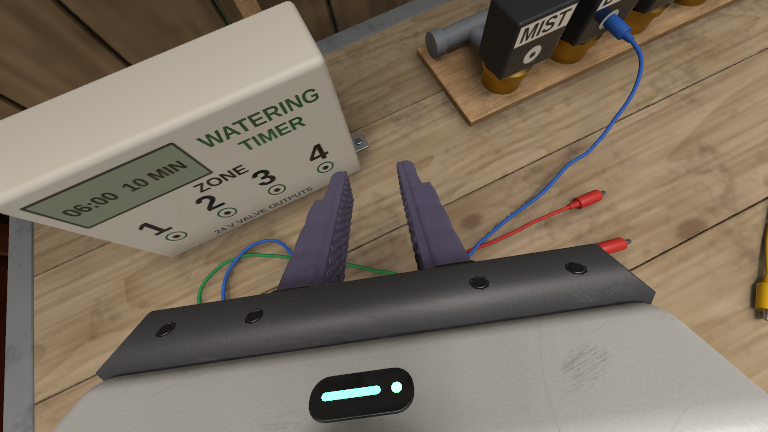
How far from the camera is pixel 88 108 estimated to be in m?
0.215

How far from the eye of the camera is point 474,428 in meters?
0.044

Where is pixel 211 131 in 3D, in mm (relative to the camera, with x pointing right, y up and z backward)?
(-133, 65, -221)

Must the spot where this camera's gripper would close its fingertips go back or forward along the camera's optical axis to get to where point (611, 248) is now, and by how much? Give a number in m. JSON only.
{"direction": "forward", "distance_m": 0.088}

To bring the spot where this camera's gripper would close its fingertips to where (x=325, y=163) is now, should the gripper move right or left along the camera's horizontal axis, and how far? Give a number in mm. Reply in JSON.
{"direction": "left", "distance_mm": 59}

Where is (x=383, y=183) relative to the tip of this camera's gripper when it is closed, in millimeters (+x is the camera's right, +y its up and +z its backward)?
(6, 16, -153)

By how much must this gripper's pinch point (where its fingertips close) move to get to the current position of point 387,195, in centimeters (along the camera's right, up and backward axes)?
(1.1, 0.1, -14.7)

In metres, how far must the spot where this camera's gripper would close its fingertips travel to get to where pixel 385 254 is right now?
0.140

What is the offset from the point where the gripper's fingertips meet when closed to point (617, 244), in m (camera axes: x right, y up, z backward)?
(0.248, -0.054, -0.088)

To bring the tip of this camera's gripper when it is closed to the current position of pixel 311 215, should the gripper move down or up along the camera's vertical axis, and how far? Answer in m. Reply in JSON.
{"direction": "down", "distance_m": 0.025}

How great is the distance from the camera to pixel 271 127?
9.57 inches

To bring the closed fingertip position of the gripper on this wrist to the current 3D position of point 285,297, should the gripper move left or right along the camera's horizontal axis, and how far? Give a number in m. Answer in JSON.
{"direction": "left", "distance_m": 0.020}

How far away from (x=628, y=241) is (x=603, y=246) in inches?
1.15

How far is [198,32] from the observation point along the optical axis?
1.323ft

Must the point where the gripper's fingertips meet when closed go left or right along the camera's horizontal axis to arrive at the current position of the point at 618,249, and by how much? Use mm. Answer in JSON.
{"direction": "right", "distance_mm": 249}

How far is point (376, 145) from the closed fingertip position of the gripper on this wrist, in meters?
0.186

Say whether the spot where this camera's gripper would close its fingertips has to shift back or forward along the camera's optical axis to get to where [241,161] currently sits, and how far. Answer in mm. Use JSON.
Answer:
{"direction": "forward", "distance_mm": 55}

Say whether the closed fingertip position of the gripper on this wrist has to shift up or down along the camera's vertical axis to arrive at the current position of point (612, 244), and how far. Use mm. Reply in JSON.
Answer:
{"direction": "down", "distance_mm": 54}
